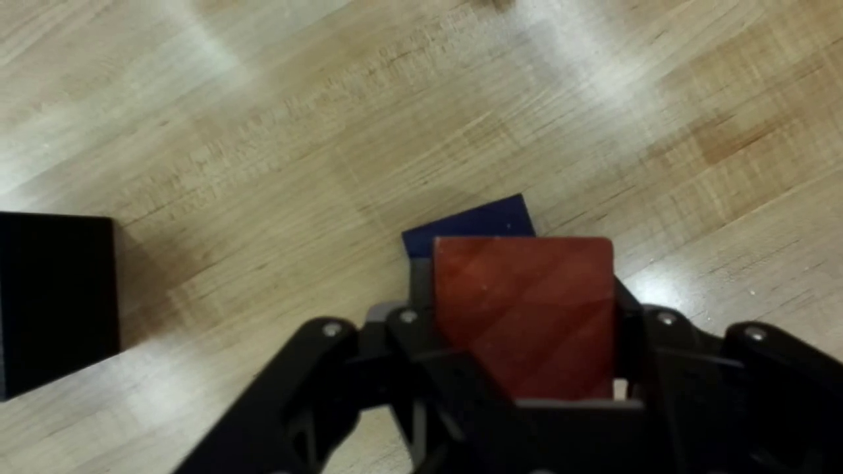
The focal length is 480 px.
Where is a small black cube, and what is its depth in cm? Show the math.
Location: (60, 326)
Endpoints: (59, 216), (59, 377)
Apparent size = 377 - 216 = 161 px
Actual size ≈ 6.5 cm
Depth = focal length × actual size / apparent size = 480 × 6.5 / 161 = 19.4 cm
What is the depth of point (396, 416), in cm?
12.1
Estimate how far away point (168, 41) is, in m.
0.233
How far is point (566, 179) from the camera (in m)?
0.238
